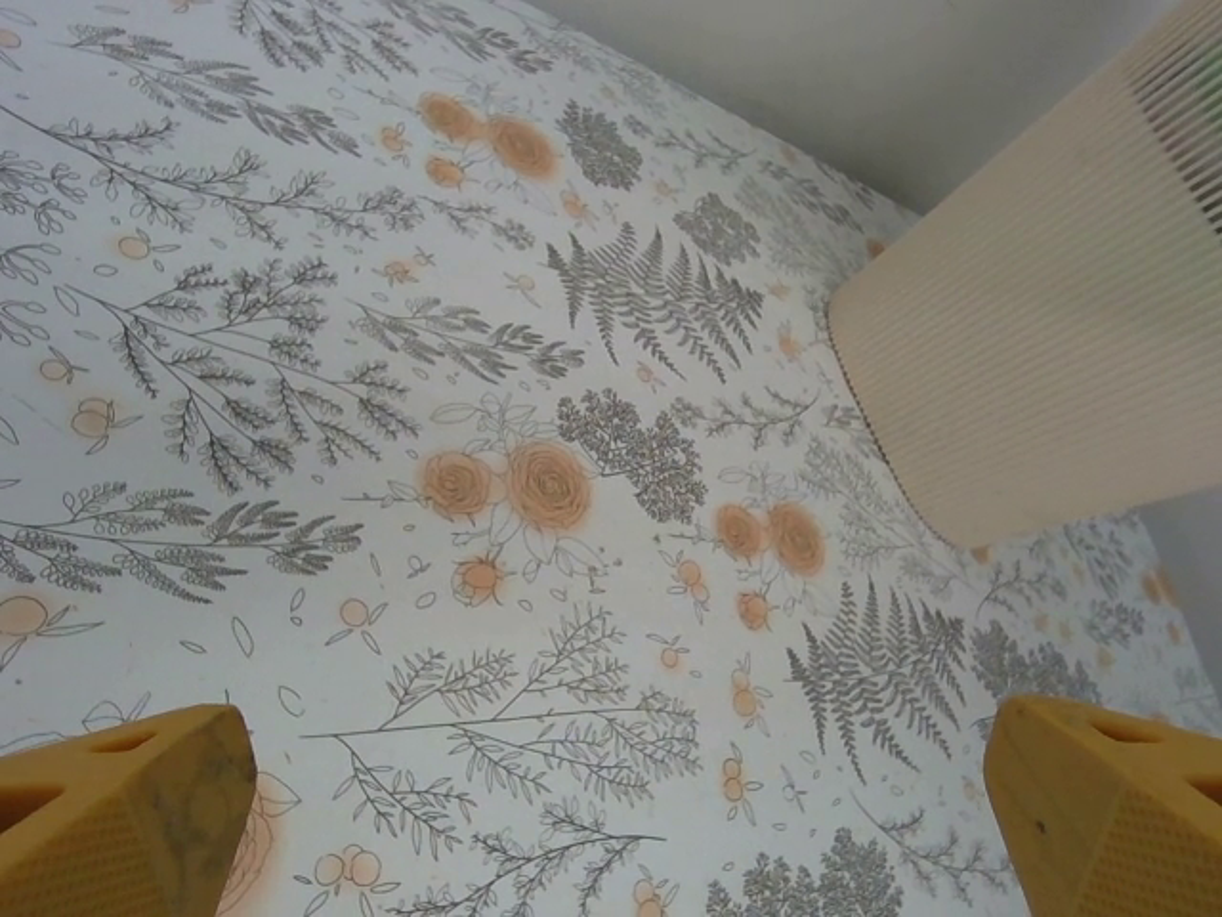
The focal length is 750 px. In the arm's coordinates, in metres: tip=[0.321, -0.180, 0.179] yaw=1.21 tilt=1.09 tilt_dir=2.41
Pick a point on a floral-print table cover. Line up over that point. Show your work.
Floral-print table cover: at (478, 383)
Spot straight below the gripper: (293, 831)
Error right in the picture ≈ 0.042 m
Error up in the picture ≈ 0.173 m
Picture right, in the arm's axes = (cos(yaw), sin(yaw)) = (cos(1.21), sin(1.21)) = (0.353, 0.936)
Picture up, in the arm's axes = (-sin(yaw), cos(yaw)) = (-0.936, 0.353)
Move = error right × picture right + error up × picture up = 0.042 × (0.353, 0.936) + 0.173 × (-0.936, 0.353) = (-0.147, 0.100) m
New position = tip + move = (0.321, -0.180) + (-0.147, 0.100) = (0.174, -0.080) m
Distance to move = √((-0.147)² + 0.100²) = 0.178 m
Lined up already (within 0.02 m)? 0.178 ≥ 0.02, so no
